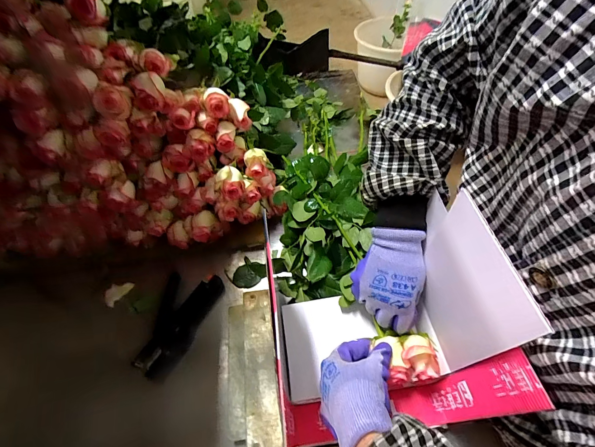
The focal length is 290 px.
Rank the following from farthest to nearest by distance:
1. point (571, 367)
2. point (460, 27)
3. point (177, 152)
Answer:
point (177, 152) → point (460, 27) → point (571, 367)

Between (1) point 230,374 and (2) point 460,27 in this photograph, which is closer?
(2) point 460,27

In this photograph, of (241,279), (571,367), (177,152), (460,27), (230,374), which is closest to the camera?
(571,367)

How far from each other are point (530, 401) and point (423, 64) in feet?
1.05

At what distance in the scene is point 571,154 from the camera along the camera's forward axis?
0.563ft

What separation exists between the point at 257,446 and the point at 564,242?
394mm

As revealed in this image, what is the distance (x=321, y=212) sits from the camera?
0.51 metres

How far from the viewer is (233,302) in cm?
51.4

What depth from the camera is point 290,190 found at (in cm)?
57.7

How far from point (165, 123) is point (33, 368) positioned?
1.505ft

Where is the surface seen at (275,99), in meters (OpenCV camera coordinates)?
(-0.055, -0.310, 0.722)

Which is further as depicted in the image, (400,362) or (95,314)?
(95,314)

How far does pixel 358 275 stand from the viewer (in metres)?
0.36

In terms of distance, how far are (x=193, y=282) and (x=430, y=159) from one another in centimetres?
43.5

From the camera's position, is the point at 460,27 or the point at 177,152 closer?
the point at 460,27

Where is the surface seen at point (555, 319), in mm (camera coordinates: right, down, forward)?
(178, 66, 199)

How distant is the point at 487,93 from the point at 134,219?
55.8cm

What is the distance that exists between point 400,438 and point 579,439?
4.28 inches

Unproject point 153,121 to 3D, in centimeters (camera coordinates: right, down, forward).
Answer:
(-22.9, -16.2, 45.8)

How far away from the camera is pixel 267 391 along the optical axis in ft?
1.31

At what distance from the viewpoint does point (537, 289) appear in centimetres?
20.3

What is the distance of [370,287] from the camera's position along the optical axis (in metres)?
0.34

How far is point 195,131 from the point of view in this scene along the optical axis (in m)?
0.48
